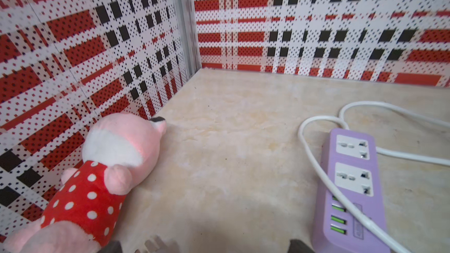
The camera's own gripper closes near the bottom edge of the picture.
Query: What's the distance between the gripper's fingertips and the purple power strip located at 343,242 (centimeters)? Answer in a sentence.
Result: The straight-line distance between the gripper tips and the purple power strip located at 343,242 is 14.6cm.
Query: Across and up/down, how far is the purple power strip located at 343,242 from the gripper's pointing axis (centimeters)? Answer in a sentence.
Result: Aligning the claw with the purple power strip located at 343,242 in the tool frame takes 12.8cm right and 5.4cm down.
